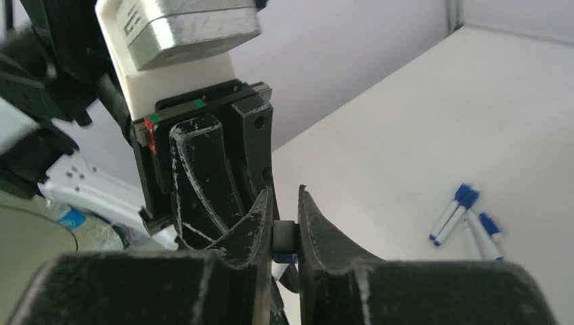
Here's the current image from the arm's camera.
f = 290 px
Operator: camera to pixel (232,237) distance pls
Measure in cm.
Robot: approximately 8.7 cm
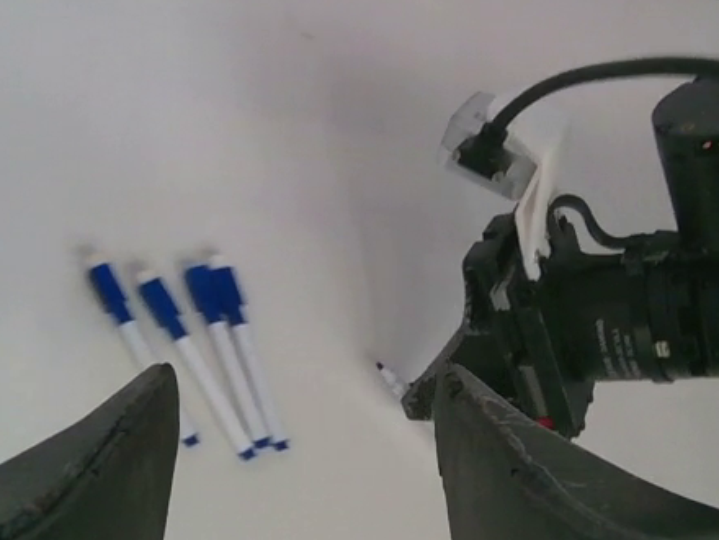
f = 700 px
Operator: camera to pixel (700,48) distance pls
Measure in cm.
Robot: approximately 73.0 cm
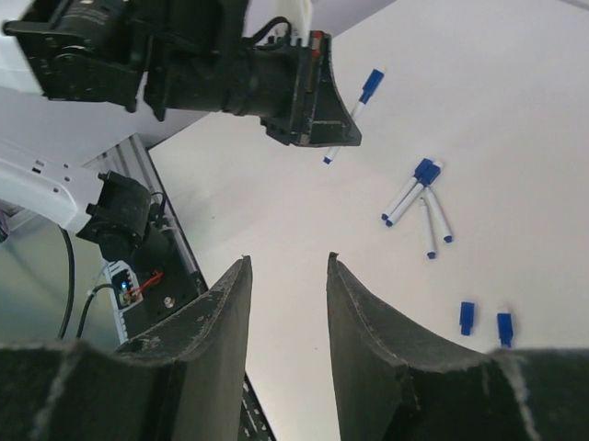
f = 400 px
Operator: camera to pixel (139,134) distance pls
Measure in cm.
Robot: approximately 76.8 cm
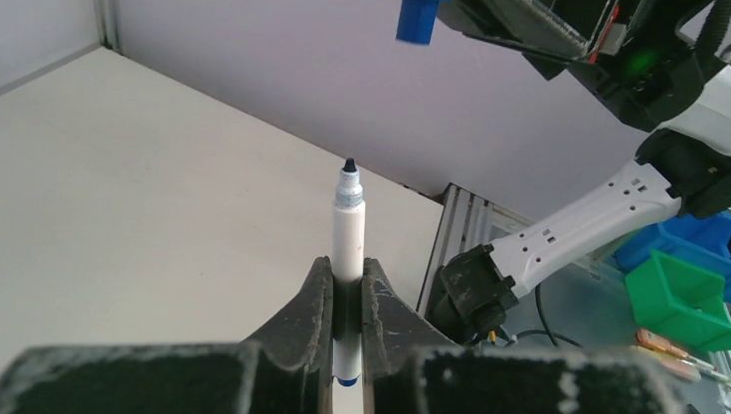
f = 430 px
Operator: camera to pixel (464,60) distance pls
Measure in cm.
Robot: approximately 68.0 cm
